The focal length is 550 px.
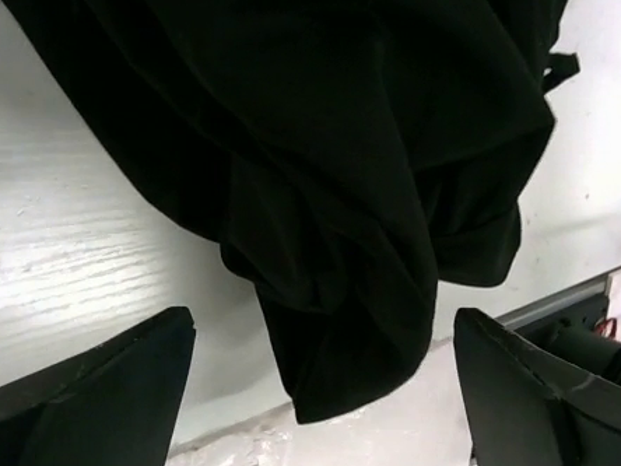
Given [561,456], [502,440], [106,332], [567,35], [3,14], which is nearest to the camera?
[561,456]

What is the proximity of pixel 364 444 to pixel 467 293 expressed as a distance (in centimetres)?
12.6

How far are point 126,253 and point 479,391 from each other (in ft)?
0.516

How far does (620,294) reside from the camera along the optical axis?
54.3cm

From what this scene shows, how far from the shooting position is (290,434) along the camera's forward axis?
1.005 feet

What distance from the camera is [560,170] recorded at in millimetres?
416

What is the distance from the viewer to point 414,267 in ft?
0.524

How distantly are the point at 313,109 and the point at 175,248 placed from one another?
0.135m

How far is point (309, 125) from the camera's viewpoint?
0.415 ft

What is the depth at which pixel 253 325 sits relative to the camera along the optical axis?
276 mm

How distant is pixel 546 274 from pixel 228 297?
299mm

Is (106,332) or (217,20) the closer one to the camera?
(217,20)

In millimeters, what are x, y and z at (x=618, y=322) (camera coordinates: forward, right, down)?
(558, 331, 96)

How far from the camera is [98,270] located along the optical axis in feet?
0.733

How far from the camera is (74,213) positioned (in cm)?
21.3

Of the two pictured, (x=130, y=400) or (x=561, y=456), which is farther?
(x=130, y=400)

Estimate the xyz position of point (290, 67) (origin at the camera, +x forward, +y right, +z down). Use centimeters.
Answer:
(12.2, -0.4, -3.6)

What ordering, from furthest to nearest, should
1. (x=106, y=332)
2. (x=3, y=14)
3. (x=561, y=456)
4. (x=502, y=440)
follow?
1. (x=106, y=332)
2. (x=3, y=14)
3. (x=502, y=440)
4. (x=561, y=456)

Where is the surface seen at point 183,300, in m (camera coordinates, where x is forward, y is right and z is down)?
(0.249, -0.057, 0.030)

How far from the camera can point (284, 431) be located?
0.304 meters

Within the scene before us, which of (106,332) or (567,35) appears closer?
(106,332)

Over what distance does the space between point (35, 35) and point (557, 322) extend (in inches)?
17.23

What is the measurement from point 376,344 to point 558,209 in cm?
29.8
